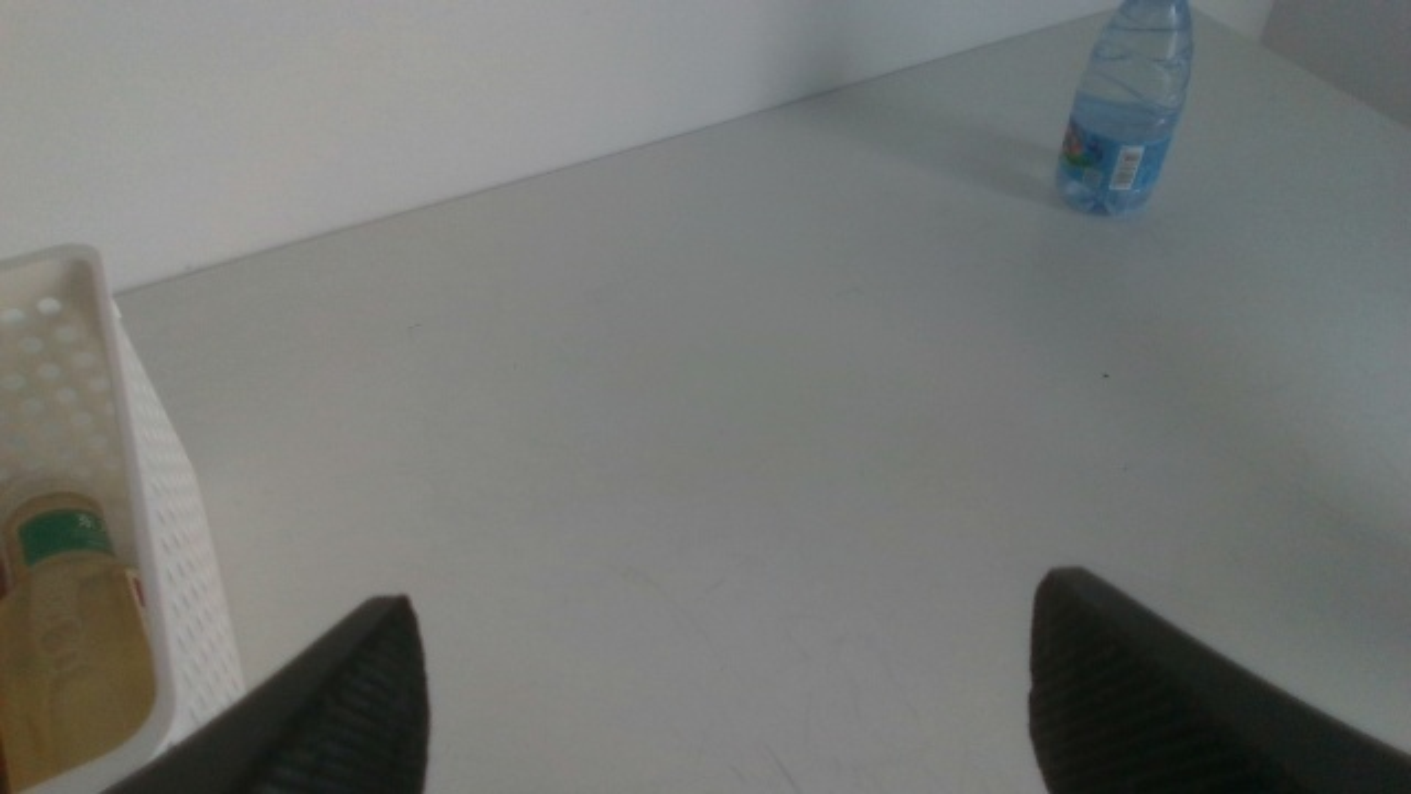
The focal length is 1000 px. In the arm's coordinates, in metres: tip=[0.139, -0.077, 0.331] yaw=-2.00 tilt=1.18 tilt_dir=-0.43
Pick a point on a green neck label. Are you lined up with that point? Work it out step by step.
Green neck label: pixel (60, 530)
Spot straight below the gripper: below the image
Offset right in the image ≈ -0.283 m
Offset up in the image ≈ 0.209 m
Image right, in the arm's axes = (cos(yaw), sin(yaw)) = (cos(-2.00), sin(-2.00)) = (-0.416, -0.909)
Image up, in the arm's axes = (-sin(yaw), cos(yaw)) = (0.909, -0.416)
Move = offset right × image right + offset up × image up = -0.283 × (-0.416, -0.909) + 0.209 × (0.909, -0.416) = (0.308, 0.170) m
Goal = tip + move = (0.139, -0.077) + (0.308, 0.170) = (0.447, 0.093) m
Length of the move = √(0.308² + 0.170²) = 0.352 m
Lined up (within 0.02 m)? 0.352 ≥ 0.02, so no
